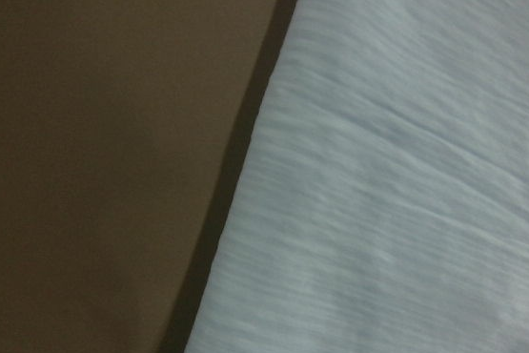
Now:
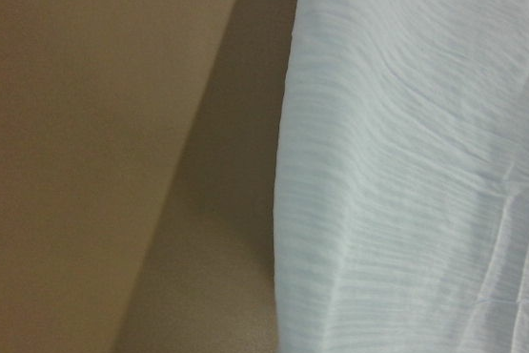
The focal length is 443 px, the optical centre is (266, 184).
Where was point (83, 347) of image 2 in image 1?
out of view
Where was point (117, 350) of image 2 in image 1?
out of view
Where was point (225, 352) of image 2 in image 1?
out of view
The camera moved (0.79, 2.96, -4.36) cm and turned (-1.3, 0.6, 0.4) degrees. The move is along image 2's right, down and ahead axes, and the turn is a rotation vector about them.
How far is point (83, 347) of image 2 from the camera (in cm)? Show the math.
In image 1: out of view, so can't triangulate
Depth by eye ≈ 20.5 cm
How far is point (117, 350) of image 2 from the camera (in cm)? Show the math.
In image 1: out of view, so can't triangulate
Depth by eye ≈ 20.9 cm
